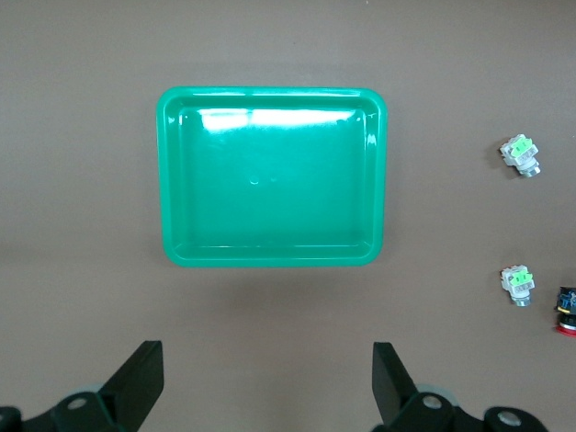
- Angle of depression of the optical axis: 79 degrees
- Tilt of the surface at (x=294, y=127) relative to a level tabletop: 1 degree
